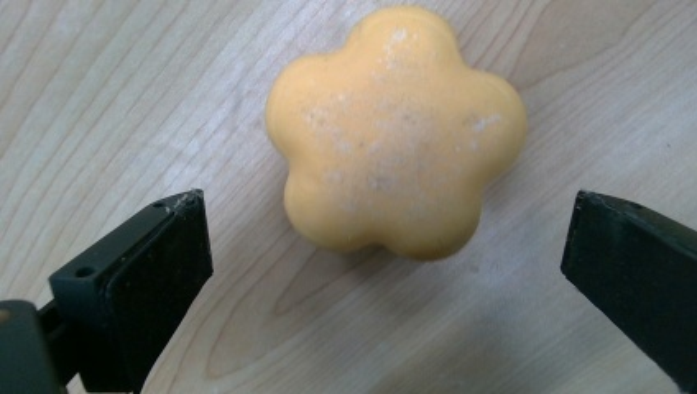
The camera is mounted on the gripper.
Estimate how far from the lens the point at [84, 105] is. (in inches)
4.6 in.
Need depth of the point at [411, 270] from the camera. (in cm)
12.3 cm.
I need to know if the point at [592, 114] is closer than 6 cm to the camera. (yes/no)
No.
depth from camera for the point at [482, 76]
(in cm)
8.5 cm.
